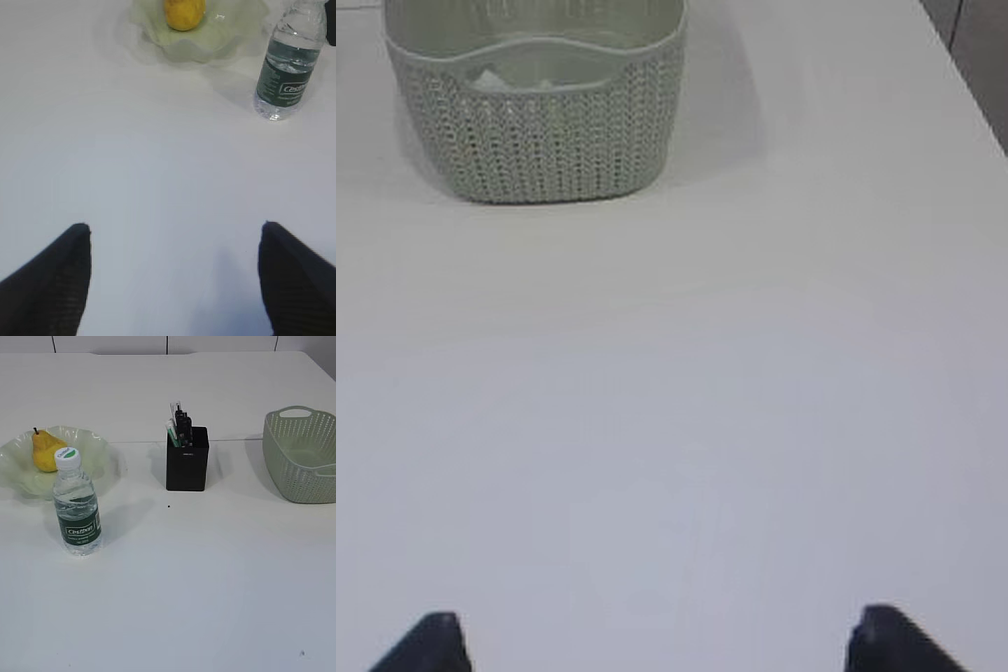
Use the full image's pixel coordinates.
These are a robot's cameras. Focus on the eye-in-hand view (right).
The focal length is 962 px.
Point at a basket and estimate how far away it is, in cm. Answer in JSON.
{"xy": [537, 89], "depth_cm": 46.3}
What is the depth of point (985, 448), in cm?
42.2
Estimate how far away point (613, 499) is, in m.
0.41
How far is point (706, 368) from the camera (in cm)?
45.2
